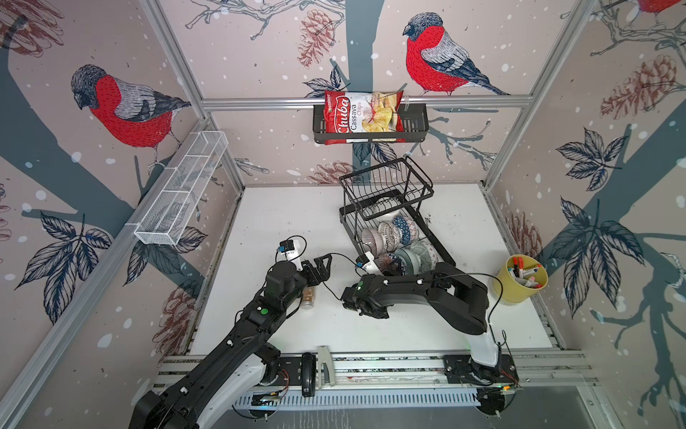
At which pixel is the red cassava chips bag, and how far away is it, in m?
(345, 112), 0.888 m
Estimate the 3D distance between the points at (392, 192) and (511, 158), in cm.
52.6
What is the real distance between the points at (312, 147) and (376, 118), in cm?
35.5
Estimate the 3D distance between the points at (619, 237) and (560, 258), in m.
0.21
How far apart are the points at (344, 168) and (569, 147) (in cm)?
81.7
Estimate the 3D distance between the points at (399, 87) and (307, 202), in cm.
64.4
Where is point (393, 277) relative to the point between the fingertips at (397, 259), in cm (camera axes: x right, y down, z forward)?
-3.0, 3.0, -9.9
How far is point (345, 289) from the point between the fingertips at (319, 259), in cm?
12.4
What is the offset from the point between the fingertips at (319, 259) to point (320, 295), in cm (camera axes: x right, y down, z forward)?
-0.9, 14.2, 8.2
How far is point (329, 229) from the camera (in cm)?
107.5
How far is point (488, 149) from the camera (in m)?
1.12
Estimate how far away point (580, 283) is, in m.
0.77
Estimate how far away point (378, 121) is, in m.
0.90
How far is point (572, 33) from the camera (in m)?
0.77
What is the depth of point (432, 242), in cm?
99.5
